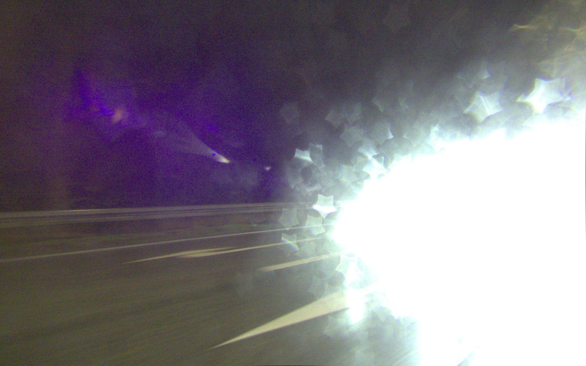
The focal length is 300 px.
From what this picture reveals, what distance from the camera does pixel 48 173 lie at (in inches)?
422

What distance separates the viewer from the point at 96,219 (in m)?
6.94

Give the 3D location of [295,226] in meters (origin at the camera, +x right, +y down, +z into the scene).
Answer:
(0.20, 1.52, 10.11)

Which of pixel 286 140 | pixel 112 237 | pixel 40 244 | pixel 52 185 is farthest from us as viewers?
pixel 286 140

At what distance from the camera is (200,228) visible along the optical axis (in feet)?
28.1

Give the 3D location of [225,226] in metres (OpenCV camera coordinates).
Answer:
(-1.92, 1.36, 9.15)

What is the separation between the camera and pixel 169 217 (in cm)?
803

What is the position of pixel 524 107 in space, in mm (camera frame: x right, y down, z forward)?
(32314, -9488, 41549)

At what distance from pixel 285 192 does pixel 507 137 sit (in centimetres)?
4197

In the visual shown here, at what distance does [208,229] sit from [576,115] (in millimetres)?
51343

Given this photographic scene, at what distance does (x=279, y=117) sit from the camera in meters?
17.7

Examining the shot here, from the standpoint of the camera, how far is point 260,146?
18.2 metres

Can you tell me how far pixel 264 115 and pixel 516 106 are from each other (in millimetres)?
42580

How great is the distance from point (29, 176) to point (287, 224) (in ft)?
36.3

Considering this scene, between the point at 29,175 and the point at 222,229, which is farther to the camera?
the point at 29,175

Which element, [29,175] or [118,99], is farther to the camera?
[29,175]

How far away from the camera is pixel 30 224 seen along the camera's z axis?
6198mm

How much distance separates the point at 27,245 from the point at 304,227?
729 cm

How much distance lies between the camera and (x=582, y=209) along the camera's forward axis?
13.3 meters

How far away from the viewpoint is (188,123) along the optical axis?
56.9ft

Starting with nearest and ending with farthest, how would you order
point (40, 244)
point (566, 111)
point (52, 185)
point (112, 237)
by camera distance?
point (40, 244)
point (112, 237)
point (52, 185)
point (566, 111)

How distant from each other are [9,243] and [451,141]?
4757cm

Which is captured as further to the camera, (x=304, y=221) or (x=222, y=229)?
(x=304, y=221)
